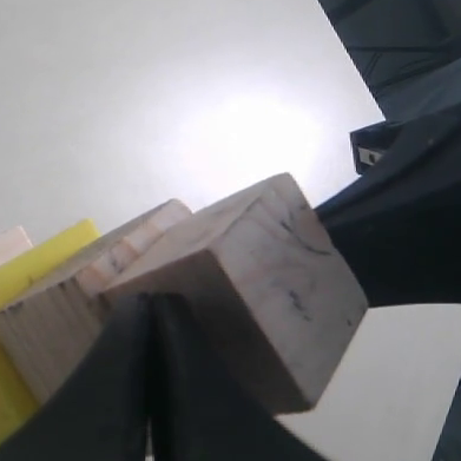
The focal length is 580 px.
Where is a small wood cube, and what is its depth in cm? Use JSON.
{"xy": [48, 329], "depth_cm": 15.0}
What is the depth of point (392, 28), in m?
2.97
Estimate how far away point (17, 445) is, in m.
0.07
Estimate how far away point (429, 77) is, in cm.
220.6
